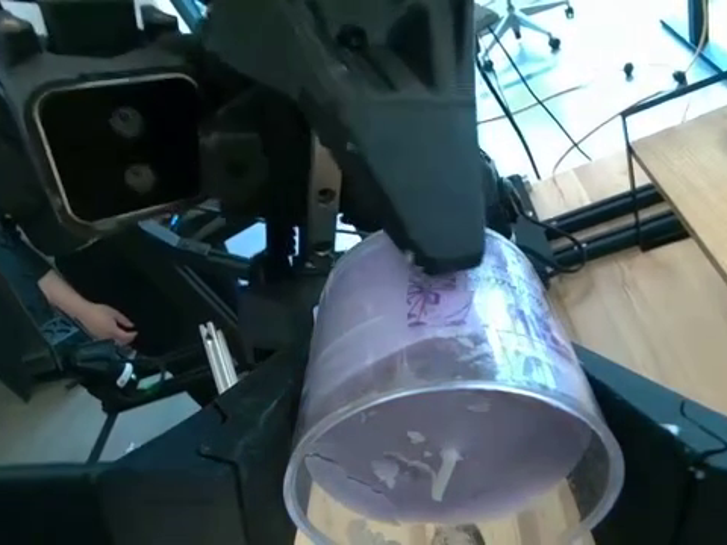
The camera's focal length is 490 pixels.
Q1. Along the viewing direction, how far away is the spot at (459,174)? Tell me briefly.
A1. The depth of the spot at (459,174) is 0.091 metres.

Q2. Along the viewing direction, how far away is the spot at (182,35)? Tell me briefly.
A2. The depth of the spot at (182,35) is 0.145 metres.

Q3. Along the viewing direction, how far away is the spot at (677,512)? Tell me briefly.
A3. The depth of the spot at (677,512) is 0.060 metres.

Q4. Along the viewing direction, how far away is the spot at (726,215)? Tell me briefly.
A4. The depth of the spot at (726,215) is 0.347 metres.

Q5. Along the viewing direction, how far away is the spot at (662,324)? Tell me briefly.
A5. The depth of the spot at (662,324) is 0.471 metres.

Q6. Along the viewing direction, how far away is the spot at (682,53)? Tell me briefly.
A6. The depth of the spot at (682,53) is 2.177 metres.

